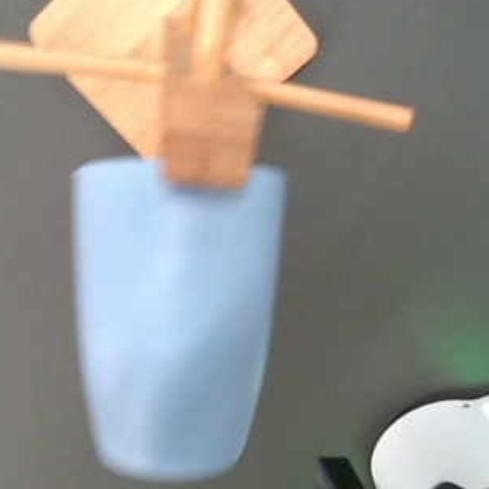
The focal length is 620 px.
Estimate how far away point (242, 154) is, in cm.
16.8
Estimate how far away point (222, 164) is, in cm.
16.9
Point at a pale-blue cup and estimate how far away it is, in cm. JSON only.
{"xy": [175, 262], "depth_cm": 19.7}
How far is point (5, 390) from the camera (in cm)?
60.6
